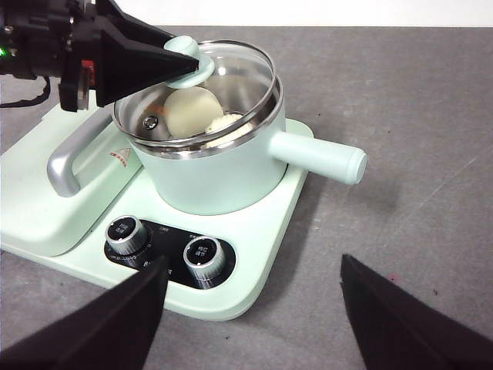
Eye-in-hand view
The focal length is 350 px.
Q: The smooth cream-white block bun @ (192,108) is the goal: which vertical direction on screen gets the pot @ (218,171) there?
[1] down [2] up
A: 2
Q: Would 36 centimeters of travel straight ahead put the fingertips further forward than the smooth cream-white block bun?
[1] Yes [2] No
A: 1
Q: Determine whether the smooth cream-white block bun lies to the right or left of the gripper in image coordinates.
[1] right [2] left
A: 2
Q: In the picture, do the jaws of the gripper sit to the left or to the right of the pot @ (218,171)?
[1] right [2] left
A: 1
